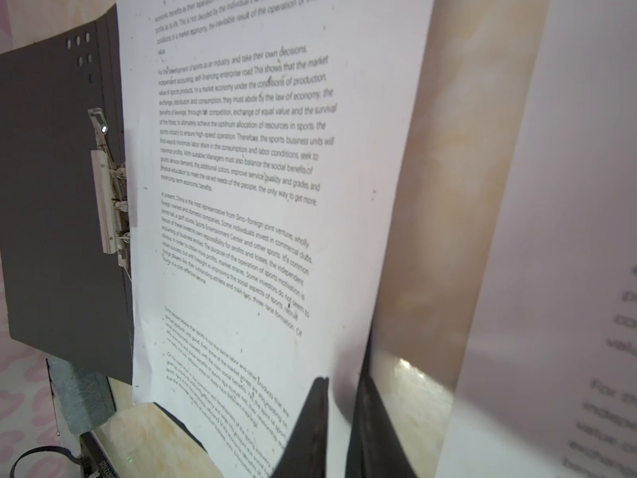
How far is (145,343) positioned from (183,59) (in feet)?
0.695

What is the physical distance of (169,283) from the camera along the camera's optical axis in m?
0.201

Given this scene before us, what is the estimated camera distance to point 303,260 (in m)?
0.121

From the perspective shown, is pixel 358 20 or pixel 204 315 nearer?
pixel 358 20

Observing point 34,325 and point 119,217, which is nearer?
point 119,217

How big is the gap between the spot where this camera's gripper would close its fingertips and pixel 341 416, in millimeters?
38

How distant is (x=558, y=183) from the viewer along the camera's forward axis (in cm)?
6.8

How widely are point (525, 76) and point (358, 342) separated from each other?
10.2 cm

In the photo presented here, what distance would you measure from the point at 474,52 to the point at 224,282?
0.492ft

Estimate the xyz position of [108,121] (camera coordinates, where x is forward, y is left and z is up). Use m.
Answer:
(0.231, 0.167, 0.088)

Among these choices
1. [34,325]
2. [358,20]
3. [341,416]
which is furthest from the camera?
[34,325]

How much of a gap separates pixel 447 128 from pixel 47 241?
40.0 centimetres

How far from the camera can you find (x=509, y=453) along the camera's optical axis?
85 millimetres

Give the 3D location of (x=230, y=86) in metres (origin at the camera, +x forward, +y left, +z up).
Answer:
(0.135, 0.042, 0.069)

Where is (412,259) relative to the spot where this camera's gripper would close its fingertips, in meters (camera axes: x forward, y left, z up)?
(0.002, -0.027, 0.044)

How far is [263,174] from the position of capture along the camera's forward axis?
128 mm

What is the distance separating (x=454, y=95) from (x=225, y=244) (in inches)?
5.01

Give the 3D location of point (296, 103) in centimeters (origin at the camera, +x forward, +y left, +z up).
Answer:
(11.1, 0.9, 5.2)

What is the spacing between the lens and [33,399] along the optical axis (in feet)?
1.904

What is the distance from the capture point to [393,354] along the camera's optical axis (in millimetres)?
107

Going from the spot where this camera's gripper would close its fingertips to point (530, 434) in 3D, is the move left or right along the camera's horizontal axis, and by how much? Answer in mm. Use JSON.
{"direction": "right", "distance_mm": 61}

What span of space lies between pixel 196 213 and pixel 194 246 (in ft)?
0.066

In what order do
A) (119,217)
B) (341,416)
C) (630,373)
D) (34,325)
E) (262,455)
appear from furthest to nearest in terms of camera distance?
(34,325) > (119,217) > (262,455) > (341,416) > (630,373)

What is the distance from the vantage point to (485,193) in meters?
0.079

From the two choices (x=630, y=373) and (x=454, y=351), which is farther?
(x=454, y=351)

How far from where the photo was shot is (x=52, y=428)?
61.2 cm

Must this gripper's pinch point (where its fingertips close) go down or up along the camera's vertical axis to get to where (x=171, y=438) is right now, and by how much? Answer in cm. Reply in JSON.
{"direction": "down", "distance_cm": 12.2}
